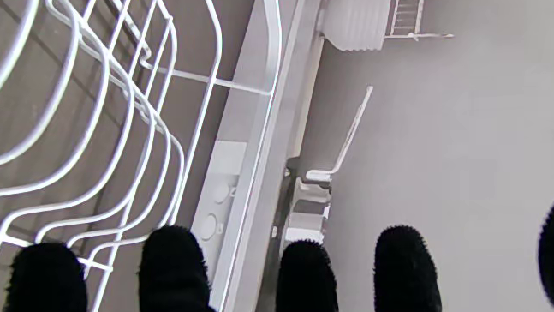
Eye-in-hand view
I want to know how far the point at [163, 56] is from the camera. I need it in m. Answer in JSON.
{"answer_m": 0.386}
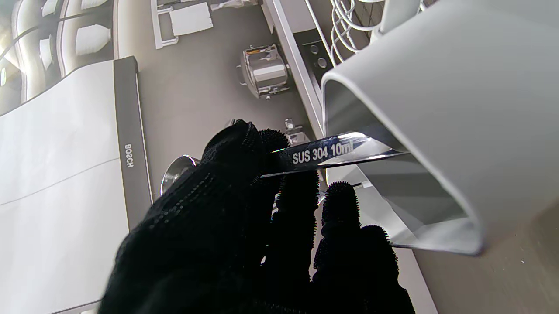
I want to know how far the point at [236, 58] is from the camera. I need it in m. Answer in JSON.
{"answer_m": 0.547}
